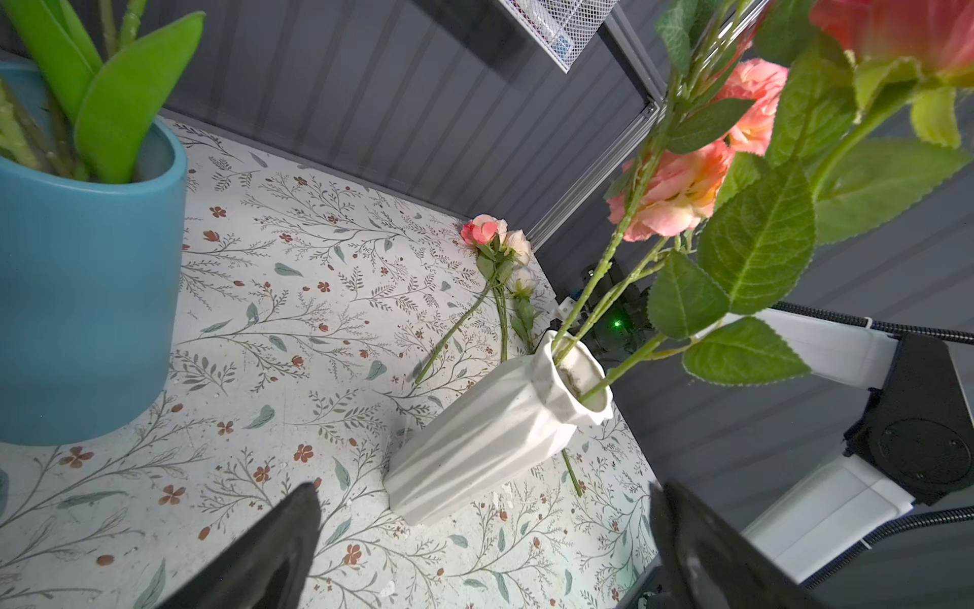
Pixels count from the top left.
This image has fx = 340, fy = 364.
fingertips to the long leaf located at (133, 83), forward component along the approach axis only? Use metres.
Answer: 0.106 metres
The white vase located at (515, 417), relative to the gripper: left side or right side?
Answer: right
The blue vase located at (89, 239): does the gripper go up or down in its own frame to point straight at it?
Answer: up
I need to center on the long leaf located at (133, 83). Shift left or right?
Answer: left
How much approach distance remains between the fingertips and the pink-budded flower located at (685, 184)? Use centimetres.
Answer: 14.4 centimetres
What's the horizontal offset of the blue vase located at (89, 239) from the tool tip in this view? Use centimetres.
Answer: left: 16.9 centimetres
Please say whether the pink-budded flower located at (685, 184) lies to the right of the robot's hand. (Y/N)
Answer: Y
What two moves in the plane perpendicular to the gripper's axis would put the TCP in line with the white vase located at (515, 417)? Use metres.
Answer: right: 0.023 metres and down: 0.091 metres
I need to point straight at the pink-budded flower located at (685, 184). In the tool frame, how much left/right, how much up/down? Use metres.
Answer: right: 0.118 metres and up: 0.057 metres
